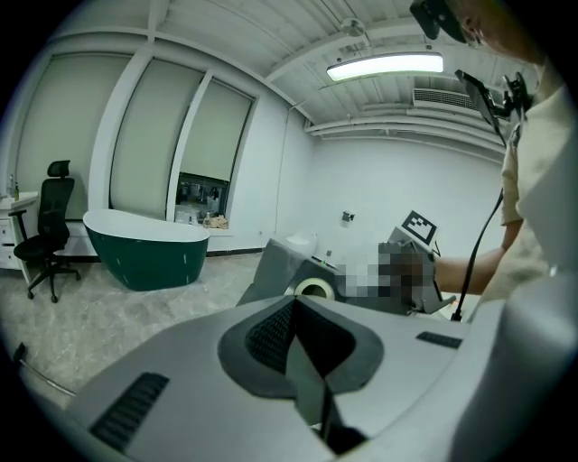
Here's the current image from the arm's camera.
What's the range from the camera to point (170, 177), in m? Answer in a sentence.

Relative to the camera, point (170, 177) sits at a depth of 1.252 metres.

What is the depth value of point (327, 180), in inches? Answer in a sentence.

From the viewpoint of this photo, point (327, 180) is 98.4 inches away.

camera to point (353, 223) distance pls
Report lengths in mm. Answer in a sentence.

The depth of point (353, 223) is 2195 millimetres.

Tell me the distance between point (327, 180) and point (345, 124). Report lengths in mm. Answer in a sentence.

Between point (327, 180) and point (345, 124), the distance is 1046 millimetres.

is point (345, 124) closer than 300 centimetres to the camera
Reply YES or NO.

YES.

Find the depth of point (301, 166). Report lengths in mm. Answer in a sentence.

Relative to the camera, point (301, 166) sits at a depth of 2575 millimetres.

